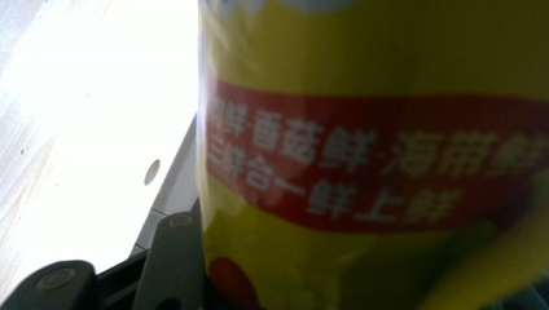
The spot at pixel [47, 91] has a depth from the camera of 21.2cm.
The depth of the spot at pixel [168, 66] is 39.9cm.
Relative to the camera, the spot at pixel [78, 56] sits at a depth of 22.7cm.
Taking depth into account, the spot at pixel [56, 280] and the spot at pixel [96, 247] are 43.4cm apart.
The vector from the spot at pixel [27, 32] to the spot at pixel [170, 80] has a length of 24.8cm.
In this image, the depth of the spot at pixel [96, 247] is roughly 41.9cm.
The range from the camera to the spot at pixel [56, 280] is 6.1cm.
